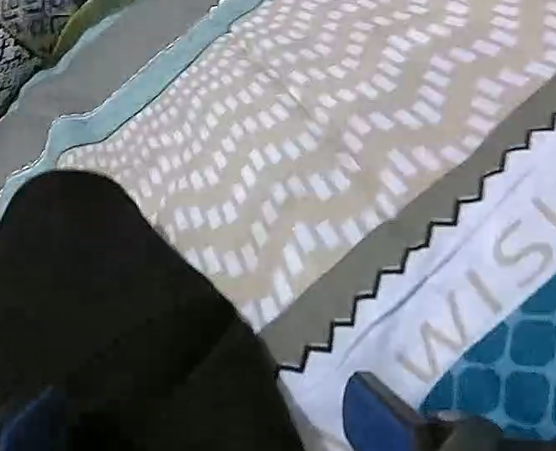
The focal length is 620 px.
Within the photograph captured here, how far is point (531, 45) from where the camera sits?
0.182 m

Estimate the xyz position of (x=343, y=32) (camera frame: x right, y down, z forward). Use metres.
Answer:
(0.030, -0.086, 0.272)

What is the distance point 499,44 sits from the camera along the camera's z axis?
0.194 m

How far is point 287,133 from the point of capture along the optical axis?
0.785 ft

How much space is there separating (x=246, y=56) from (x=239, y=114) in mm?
62

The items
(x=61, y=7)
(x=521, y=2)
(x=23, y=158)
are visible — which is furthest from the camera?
(x=61, y=7)

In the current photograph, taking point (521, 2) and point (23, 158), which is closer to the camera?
point (521, 2)

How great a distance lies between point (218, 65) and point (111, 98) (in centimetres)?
13.6

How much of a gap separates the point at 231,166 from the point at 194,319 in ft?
0.322

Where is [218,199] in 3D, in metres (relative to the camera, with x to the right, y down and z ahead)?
(-0.022, -0.010, 0.236)

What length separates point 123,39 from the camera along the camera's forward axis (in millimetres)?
560

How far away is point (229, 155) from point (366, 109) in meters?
0.065

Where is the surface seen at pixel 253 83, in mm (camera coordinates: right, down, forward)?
(-11, -67, 293)

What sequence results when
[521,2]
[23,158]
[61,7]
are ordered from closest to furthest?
1. [521,2]
2. [23,158]
3. [61,7]

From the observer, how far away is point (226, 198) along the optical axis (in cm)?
23.2

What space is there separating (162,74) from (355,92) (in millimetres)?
213

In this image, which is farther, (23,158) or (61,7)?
(61,7)

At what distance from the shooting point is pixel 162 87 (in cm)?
38.4

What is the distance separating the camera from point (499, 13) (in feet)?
0.672

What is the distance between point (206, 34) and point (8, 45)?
386mm

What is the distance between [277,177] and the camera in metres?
0.221

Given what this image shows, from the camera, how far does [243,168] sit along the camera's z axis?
0.785ft
